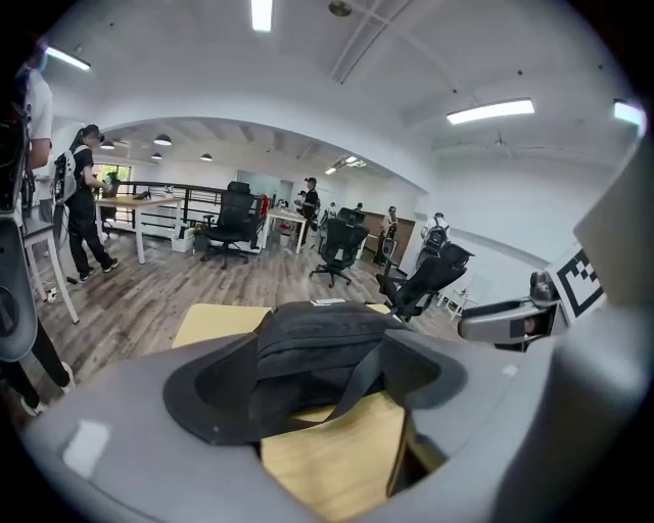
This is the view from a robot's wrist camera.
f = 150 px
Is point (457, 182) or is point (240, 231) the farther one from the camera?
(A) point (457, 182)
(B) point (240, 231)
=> (A)
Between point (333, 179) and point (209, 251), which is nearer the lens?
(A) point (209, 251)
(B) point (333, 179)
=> (A)
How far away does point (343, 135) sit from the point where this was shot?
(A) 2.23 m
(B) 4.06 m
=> (A)
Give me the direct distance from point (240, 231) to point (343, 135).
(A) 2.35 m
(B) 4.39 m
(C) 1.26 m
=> (A)
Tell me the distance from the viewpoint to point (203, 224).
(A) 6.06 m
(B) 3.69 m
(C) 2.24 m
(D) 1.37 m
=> (C)
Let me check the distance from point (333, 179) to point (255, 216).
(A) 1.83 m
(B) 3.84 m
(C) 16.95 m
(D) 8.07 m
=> (B)
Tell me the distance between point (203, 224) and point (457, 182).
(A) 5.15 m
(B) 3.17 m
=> (A)
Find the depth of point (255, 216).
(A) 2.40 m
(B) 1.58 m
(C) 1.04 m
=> (A)
